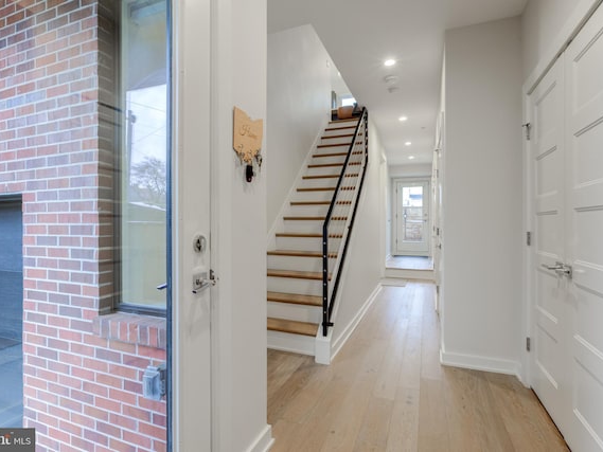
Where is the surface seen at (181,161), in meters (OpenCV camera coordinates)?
(-0.40, -0.22, 1.05)

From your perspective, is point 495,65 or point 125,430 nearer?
point 125,430

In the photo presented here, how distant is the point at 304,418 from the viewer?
1.83m

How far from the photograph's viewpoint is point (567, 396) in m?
1.61

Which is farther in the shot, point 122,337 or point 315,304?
point 315,304

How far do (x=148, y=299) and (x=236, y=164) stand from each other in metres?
0.64

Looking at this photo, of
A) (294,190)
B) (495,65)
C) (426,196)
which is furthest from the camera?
(426,196)

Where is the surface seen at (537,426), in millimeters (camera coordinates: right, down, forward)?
(1314, 1114, 1747)

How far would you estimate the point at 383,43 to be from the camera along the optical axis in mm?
2714

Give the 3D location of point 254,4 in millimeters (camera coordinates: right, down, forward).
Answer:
(-216, -1026, 1453)

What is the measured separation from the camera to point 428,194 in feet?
28.8

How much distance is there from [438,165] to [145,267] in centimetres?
388

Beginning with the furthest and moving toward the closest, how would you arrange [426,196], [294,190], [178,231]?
1. [426,196]
2. [294,190]
3. [178,231]

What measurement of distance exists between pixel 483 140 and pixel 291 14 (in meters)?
1.76

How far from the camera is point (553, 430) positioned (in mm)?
1711

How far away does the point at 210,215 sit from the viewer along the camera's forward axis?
3.84 ft

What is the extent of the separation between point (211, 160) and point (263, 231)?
1.67ft

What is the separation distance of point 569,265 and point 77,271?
7.59ft

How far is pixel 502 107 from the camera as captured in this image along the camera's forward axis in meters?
2.36

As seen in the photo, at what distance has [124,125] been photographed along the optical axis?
4.09 ft

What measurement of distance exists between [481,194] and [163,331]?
93.3 inches

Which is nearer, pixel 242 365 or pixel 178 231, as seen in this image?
pixel 178 231

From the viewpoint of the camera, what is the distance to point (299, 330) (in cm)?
272
